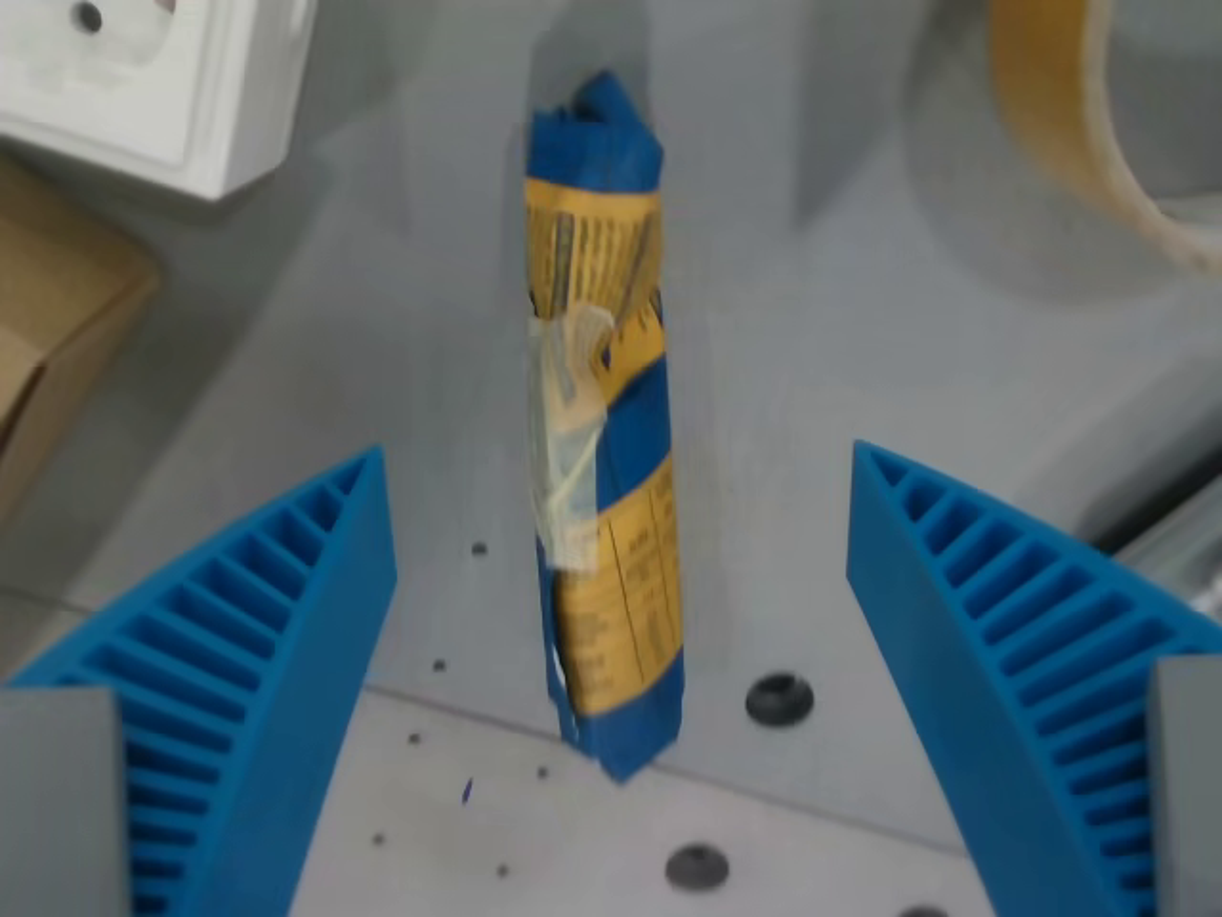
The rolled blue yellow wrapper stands 1.5 in high.
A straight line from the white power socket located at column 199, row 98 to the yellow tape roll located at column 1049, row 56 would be 5.8 in long.
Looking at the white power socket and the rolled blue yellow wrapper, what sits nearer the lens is the white power socket.
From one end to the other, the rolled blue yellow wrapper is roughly 6.0 in.
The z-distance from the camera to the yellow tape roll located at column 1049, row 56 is 8.1 in.
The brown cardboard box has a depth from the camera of 8.6 in.
